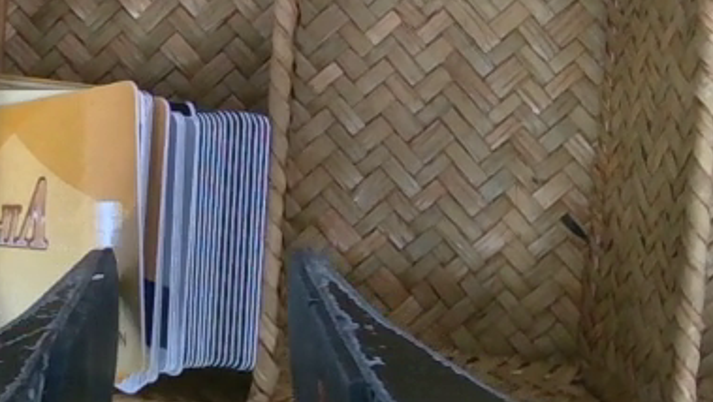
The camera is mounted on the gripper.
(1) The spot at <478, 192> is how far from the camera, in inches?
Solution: 9.3
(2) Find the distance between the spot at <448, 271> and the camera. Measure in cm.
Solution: 23.7
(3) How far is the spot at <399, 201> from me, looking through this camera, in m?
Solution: 0.234
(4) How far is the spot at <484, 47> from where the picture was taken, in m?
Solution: 0.231
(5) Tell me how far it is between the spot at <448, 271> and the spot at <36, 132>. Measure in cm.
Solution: 12.0
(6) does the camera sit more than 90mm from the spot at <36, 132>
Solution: Yes
